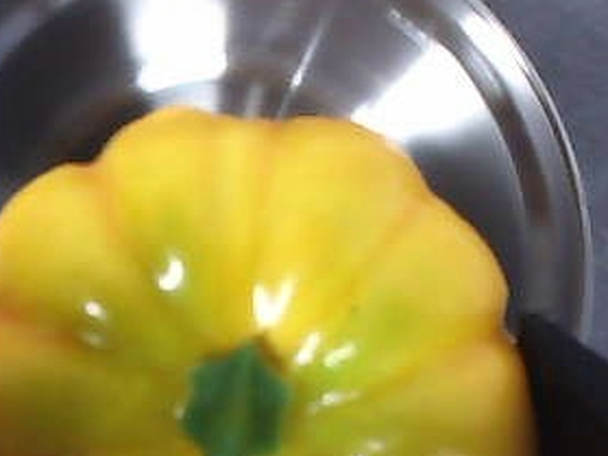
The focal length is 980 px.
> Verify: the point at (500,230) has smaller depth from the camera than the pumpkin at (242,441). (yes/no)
no
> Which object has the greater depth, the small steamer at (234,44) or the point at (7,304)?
small steamer at (234,44)
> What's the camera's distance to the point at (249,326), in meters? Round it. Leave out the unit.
0.11
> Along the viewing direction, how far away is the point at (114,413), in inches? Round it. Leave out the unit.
4
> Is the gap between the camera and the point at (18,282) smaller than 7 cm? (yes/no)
no
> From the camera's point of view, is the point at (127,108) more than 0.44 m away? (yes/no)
no
